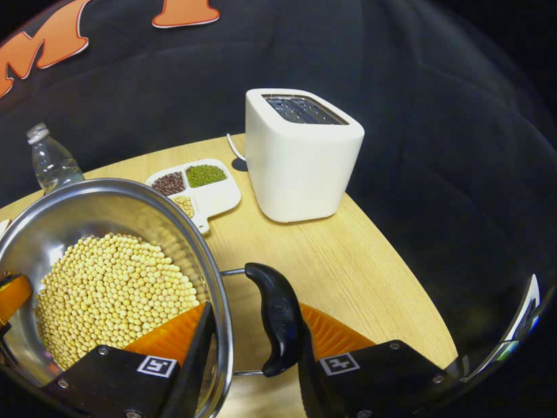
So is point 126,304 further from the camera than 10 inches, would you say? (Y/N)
N

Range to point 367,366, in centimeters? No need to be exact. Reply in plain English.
Point 367,366 sits 6 centimeters from the camera.

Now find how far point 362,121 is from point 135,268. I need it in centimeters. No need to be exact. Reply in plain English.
The Euclidean distance from point 135,268 to point 362,121 measures 74 centimeters.

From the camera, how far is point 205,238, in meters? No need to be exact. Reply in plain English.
From where the picture was taken, point 205,238 is about 0.29 meters away.

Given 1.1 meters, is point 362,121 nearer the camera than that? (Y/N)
Y

